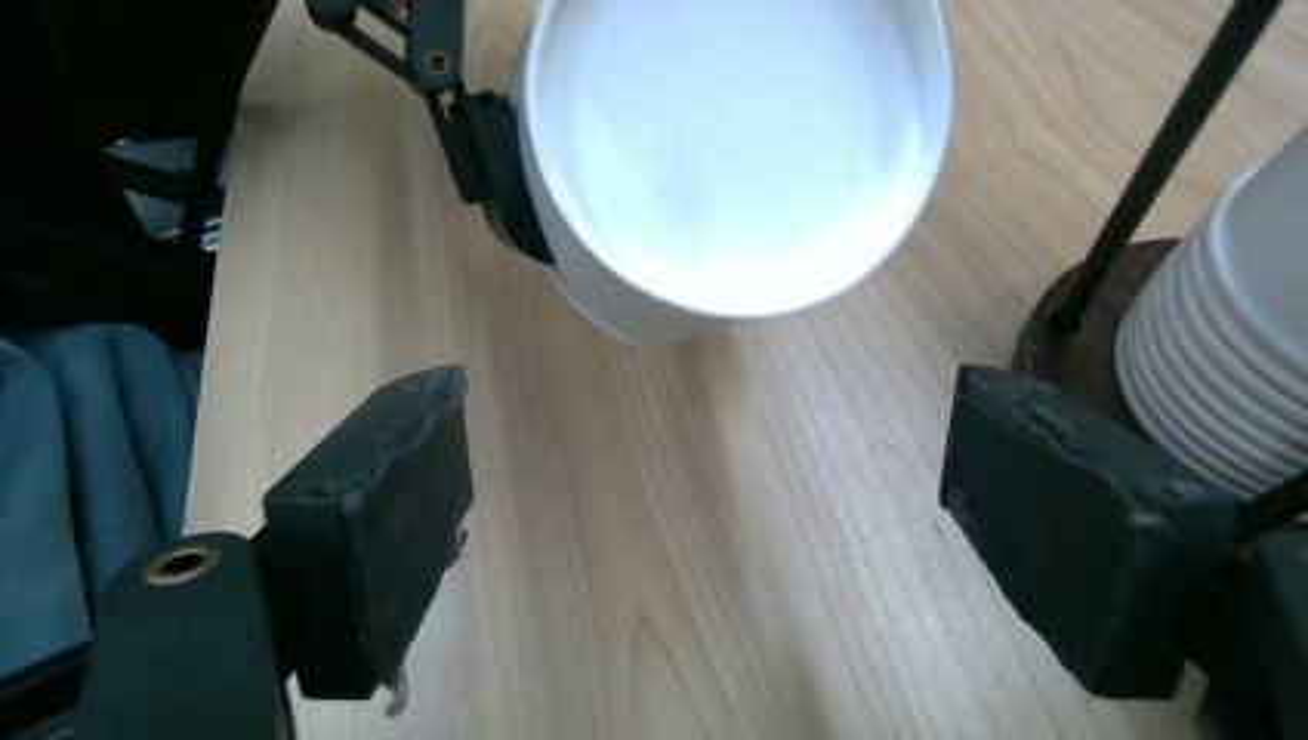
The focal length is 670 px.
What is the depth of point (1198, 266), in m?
0.147
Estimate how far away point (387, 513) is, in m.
0.070
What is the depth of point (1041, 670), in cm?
15.3
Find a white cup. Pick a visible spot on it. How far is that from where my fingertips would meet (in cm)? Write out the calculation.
Where the fingertips would meet: at (705, 408), depth ≈ 11.2 cm
White cup: at (732, 121), depth ≈ 10.2 cm
Forward = object depth - fingertip depth = 10.2 - 11.2 = -1.0 cm
Right of the fingertips ≈ 0.3 cm
Down from the fingertips ≈ -4.4 cm
Straight-line distance = √(forward² + right² + down²) = √((-1.0)² + 0.3² + (-4.4)²) = 4.5 cm
